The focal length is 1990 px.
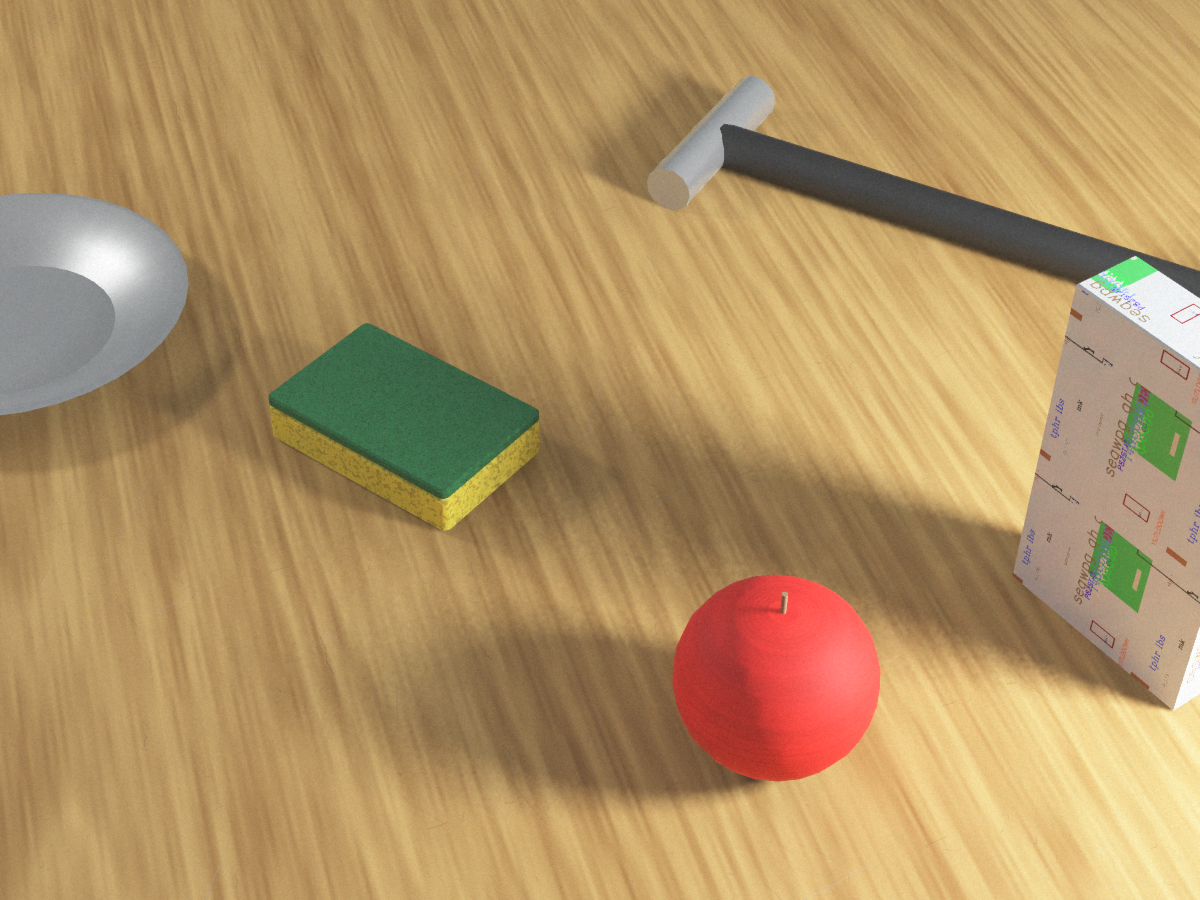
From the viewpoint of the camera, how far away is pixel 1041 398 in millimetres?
1002

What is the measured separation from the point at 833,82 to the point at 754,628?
53.2 centimetres

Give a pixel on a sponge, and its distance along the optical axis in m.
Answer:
(405, 425), 0.940 m

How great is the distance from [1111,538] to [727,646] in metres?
0.180

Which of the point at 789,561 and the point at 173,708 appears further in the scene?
the point at 789,561

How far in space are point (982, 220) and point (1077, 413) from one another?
0.270 m

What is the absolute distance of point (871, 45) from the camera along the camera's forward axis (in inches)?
49.18

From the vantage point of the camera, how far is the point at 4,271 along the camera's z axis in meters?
1.061

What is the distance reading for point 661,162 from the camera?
1112 mm

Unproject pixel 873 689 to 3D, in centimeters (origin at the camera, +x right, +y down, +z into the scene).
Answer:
(10.9, 9.5, 79.3)

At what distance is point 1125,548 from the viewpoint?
2.740ft

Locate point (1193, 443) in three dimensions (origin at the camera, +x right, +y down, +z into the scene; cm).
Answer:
(23.1, -0.3, 77.6)

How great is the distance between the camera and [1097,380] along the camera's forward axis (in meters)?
0.808

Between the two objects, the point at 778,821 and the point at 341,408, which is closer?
the point at 778,821

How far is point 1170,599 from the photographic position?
32.44 inches

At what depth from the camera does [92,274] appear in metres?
1.058

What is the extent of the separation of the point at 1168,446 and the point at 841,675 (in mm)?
159
